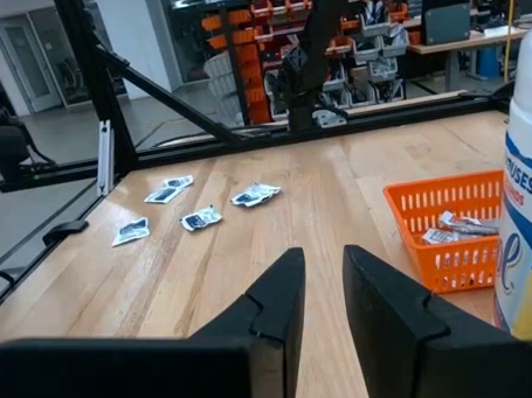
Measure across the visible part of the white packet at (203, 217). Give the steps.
Real size ≈ 4.8 cm
Endpoints: (183, 226), (217, 212)
Size in pixels = √((217 − 183)² + (226 − 212)²) = 37 px
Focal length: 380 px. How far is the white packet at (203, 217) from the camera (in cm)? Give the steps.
Distance = focal length × real size ÷ size in pixels = 380 × 4.8 ÷ 37 = 49.3 cm
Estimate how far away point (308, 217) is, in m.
0.466
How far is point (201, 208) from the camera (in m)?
0.545
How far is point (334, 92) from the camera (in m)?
2.373
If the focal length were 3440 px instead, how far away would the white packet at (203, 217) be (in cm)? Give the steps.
Distance = focal length × real size ÷ size in pixels = 3440 × 4.8 ÷ 37 = 446.3 cm
